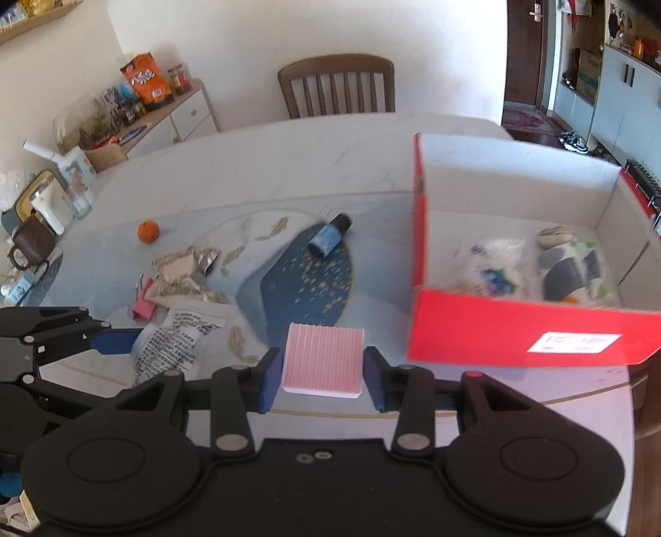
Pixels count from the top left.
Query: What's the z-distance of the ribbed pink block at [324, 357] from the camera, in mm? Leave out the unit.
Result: 149
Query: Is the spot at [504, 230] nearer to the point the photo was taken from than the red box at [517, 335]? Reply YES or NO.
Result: NO
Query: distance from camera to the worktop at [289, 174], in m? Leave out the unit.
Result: 0.478
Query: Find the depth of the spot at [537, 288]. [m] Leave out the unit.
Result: 0.271
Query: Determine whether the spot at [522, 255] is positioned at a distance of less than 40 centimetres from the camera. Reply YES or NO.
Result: YES
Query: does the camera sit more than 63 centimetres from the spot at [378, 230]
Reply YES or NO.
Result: NO
